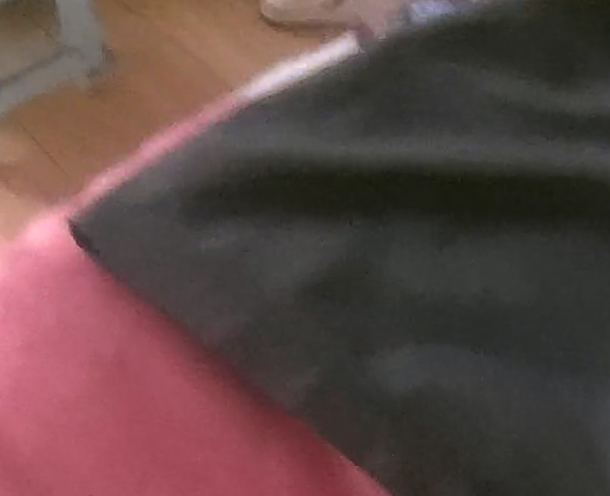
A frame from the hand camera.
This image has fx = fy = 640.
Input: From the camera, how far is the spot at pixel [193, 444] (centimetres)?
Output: 17.3 cm
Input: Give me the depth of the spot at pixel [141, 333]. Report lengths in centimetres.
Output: 19.0 cm
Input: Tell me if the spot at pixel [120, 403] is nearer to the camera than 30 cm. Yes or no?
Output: yes
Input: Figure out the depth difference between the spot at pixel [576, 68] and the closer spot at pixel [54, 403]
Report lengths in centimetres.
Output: 8.9 cm
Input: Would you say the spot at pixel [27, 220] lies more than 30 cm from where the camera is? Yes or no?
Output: yes
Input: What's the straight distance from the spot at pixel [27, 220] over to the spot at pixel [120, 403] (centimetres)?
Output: 68.0 cm
